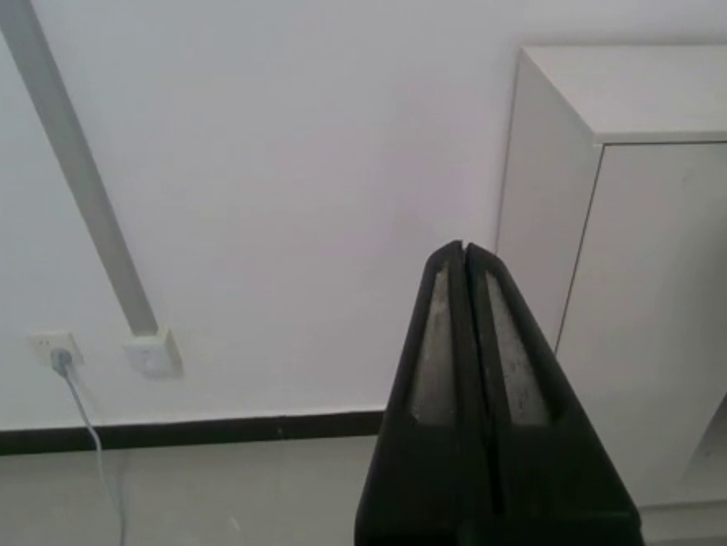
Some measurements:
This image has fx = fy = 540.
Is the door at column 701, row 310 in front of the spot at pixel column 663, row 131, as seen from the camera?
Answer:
No.
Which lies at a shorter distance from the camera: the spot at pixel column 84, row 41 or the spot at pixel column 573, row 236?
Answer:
spot at pixel column 573, row 236
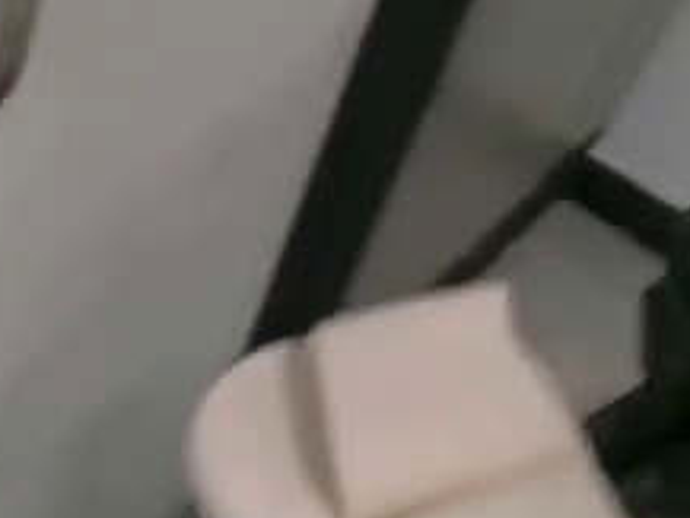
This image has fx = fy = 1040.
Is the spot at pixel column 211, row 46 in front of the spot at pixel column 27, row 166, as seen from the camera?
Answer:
No.
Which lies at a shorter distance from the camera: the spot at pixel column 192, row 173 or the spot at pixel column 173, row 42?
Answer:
spot at pixel column 173, row 42
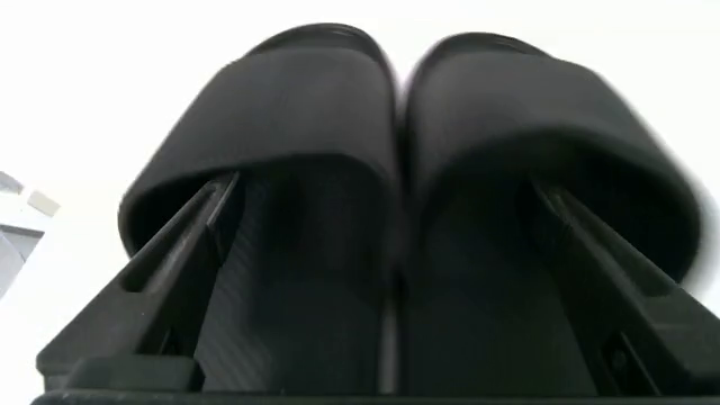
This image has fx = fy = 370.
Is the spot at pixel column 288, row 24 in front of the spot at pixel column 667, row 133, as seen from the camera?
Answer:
No.
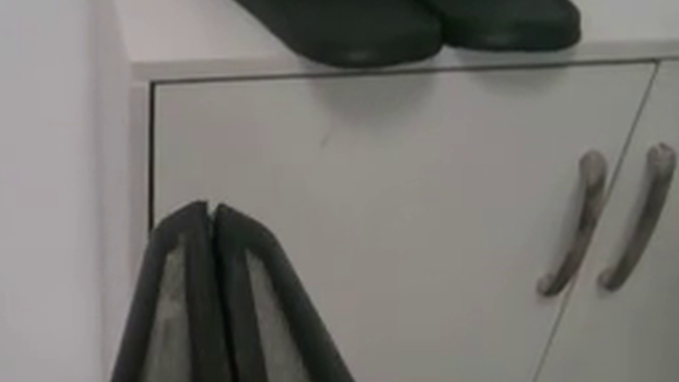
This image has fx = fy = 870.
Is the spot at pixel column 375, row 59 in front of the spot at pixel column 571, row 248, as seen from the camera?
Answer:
Yes.
